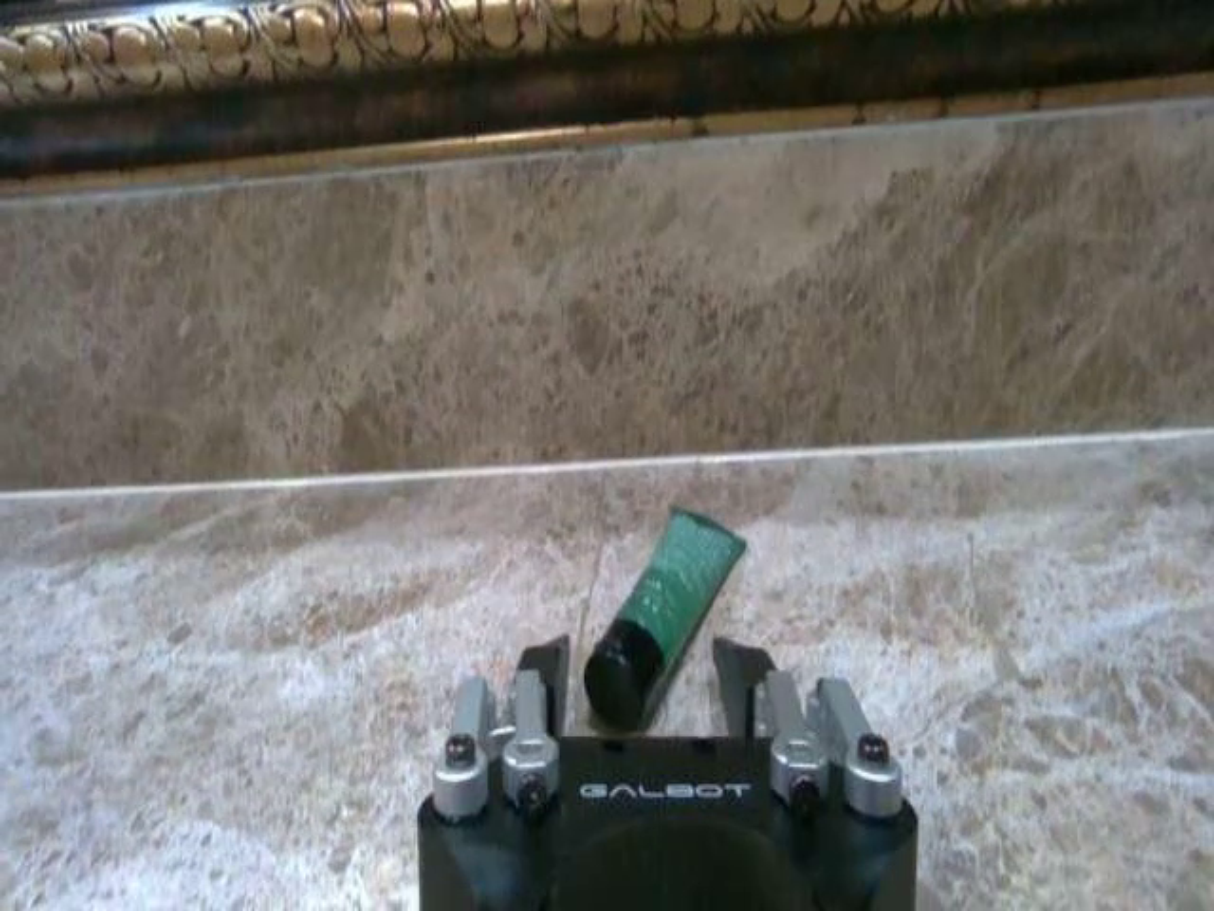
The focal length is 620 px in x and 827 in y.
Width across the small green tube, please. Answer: That'd be about 2.9cm.
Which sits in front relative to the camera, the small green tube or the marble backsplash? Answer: The small green tube is the nearer one.
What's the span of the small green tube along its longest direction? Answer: 9.1cm, roughly.
